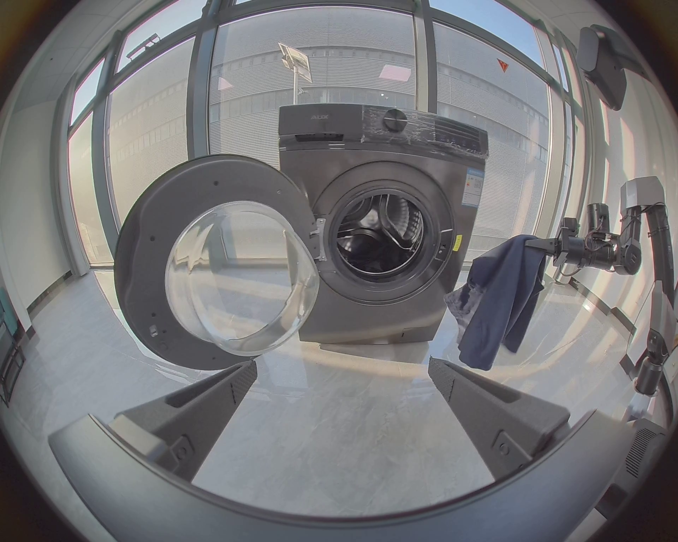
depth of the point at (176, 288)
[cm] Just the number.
23.5
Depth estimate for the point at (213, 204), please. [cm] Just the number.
25.0
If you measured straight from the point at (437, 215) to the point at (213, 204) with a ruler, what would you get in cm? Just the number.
55.2
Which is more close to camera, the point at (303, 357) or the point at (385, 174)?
point at (385, 174)
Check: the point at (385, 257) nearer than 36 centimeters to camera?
no
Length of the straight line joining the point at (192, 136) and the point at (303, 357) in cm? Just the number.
145.1
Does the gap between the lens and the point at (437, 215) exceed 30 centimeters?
yes
